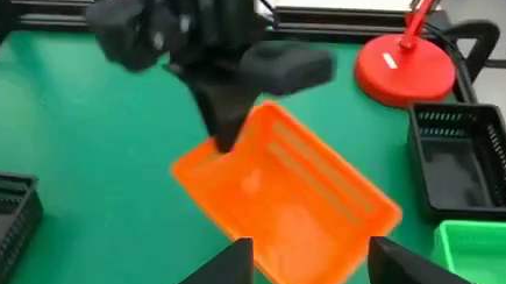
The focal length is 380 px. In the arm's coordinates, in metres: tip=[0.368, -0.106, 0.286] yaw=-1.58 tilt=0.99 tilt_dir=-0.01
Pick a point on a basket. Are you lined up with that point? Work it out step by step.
Basket: pixel (290, 208)
Going straight down, the gripper lands: below the image
Offset right in the image: about 0.007 m
Offset up in the image: about 0.147 m
Image right, in the arm's axes = (cos(yaw), sin(yaw)) = (cos(-1.58), sin(-1.58)) = (-0.009, -1.000)
Image up, in the arm's axes = (-sin(yaw), cos(yaw)) = (1.000, -0.009)
Move = offset right * image right + offset up * image up = 0.007 * (-0.009, -1.000) + 0.147 * (1.000, -0.009) = (0.147, -0.008) m
New position = tip + move = (0.368, -0.106) + (0.147, -0.008) = (0.515, -0.114) m
Distance to move = sqrt(0.147^2 + (-0.008)^2) = 0.147 m
Lined up (within 0.02 m)? 0.147 >= 0.02, so no
